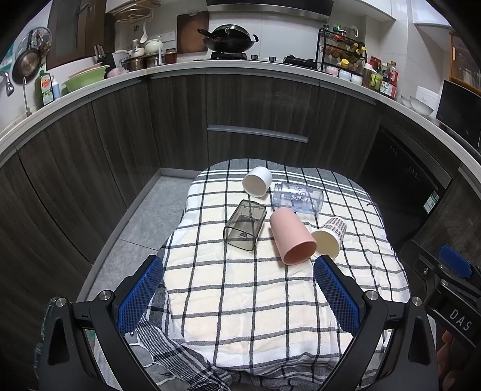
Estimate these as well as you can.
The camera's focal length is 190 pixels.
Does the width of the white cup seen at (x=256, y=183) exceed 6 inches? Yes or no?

no

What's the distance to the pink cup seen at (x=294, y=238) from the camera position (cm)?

32.4 centimeters

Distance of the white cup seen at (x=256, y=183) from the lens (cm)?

47.5 centimeters

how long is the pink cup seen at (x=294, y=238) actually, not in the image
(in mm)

125 millimeters

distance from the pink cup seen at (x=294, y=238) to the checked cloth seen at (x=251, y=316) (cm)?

16.2 centimeters

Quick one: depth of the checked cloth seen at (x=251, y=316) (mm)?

276 millimeters

